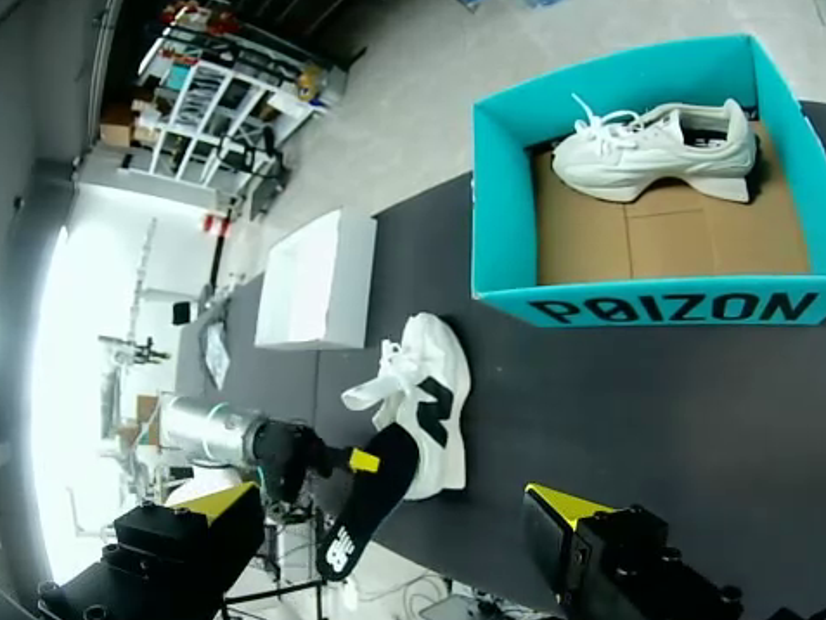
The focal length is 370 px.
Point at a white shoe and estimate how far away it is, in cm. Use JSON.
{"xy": [419, 387], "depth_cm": 52.7}
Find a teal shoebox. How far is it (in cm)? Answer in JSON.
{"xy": [516, 122], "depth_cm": 41.5}
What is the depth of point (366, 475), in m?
0.491
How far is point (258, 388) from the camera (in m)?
1.179
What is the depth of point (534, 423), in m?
0.470
